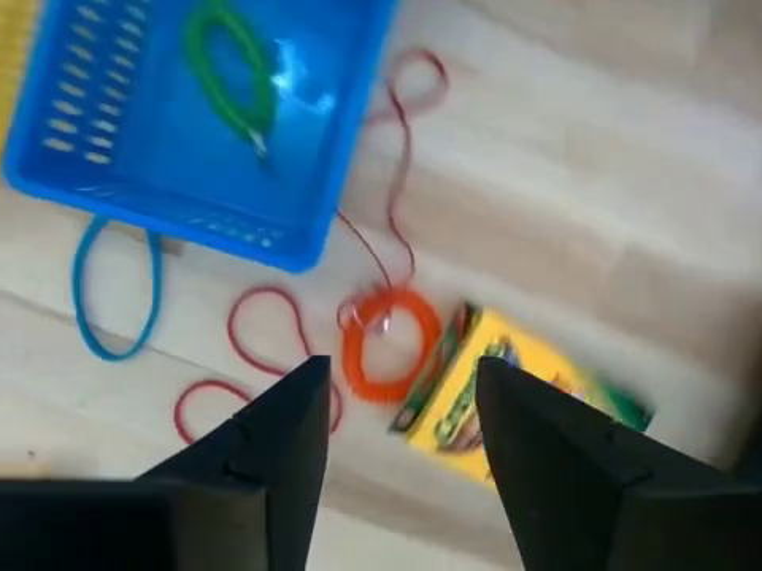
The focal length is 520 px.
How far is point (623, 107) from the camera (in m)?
0.240
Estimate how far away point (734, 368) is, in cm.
25.1
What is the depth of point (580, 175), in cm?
24.2
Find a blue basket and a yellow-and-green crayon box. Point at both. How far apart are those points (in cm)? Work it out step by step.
Blue basket: pixel (124, 149), depth ≈ 22.7 cm
Yellow-and-green crayon box: pixel (438, 419), depth ≈ 23.7 cm
Gap in the image plane ≈ 18.6 cm
Depth gap = 23.7 - 22.7 = 1.0 cm
Total distance = sqrt(gap in the image plane^2 + depth gap^2) = sqrt(18.6^2 + 1.0^2) = 18.6 cm
